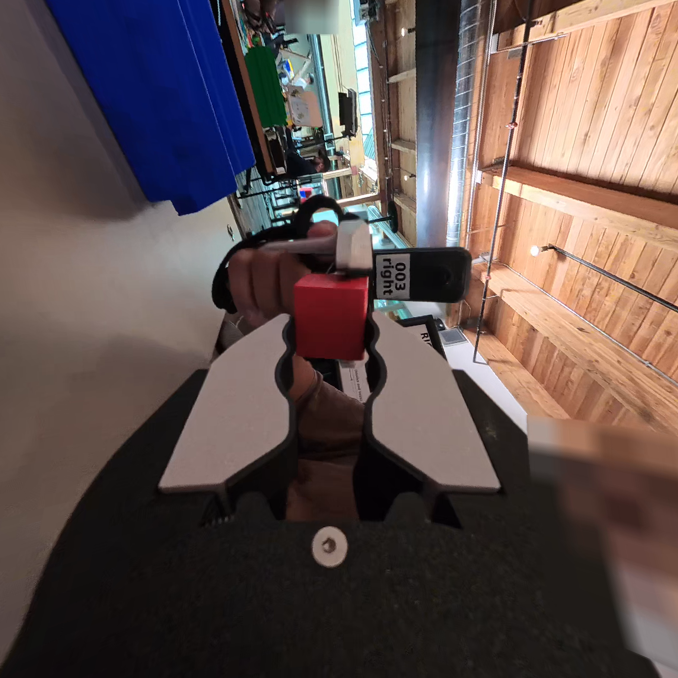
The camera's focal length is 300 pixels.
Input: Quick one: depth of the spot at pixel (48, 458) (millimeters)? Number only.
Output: 165
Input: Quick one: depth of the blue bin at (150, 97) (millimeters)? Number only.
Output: 271
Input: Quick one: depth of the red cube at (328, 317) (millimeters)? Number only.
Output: 123
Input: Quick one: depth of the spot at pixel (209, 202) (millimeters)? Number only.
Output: 324
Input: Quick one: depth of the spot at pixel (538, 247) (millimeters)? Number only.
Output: 3306
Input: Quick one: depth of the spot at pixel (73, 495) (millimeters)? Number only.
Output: 174
